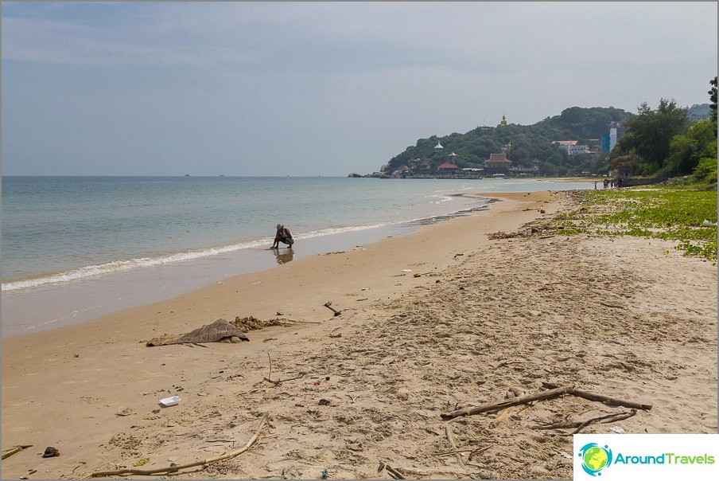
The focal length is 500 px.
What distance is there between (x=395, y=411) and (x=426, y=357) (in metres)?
1.22

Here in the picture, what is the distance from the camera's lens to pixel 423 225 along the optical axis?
26406 mm

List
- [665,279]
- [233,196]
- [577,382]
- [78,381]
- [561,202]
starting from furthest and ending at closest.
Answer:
1. [233,196]
2. [561,202]
3. [665,279]
4. [78,381]
5. [577,382]

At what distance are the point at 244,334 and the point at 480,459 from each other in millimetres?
4640

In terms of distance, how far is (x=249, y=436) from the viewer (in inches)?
161

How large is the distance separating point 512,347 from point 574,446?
259 cm

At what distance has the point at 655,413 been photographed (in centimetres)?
416

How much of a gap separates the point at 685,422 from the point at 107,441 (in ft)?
16.2

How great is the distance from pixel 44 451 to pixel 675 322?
7124 millimetres

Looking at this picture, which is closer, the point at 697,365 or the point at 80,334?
the point at 697,365

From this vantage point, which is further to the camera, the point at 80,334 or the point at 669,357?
the point at 80,334

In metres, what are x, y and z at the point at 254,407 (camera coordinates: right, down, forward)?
(-0.98, 1.56, 4.64)

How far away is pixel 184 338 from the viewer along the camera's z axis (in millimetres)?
7504

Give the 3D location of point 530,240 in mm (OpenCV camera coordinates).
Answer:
(4736, 11, 13734)

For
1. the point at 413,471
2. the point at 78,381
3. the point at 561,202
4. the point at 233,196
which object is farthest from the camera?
the point at 233,196

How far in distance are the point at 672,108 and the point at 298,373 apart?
5754 cm

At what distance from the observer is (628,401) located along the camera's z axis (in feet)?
14.2

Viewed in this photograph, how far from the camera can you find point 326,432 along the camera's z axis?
13.3 ft

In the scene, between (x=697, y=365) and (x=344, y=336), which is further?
(x=344, y=336)

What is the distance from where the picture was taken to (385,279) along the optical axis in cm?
1128

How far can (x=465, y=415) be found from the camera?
4.25 m

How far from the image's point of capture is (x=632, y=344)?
5.65m

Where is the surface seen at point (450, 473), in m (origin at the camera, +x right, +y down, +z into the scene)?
(0.65, 1.65, 3.53)
